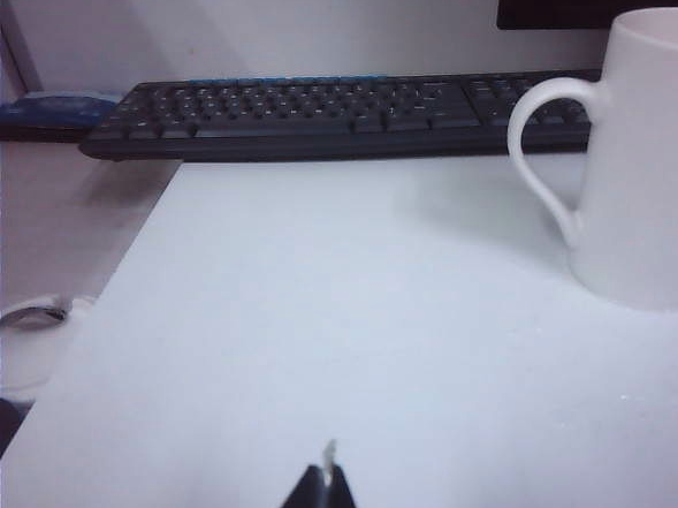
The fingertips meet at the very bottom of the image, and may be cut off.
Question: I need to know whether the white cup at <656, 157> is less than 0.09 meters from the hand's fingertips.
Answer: No

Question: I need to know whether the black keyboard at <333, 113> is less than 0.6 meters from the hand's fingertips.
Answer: Yes

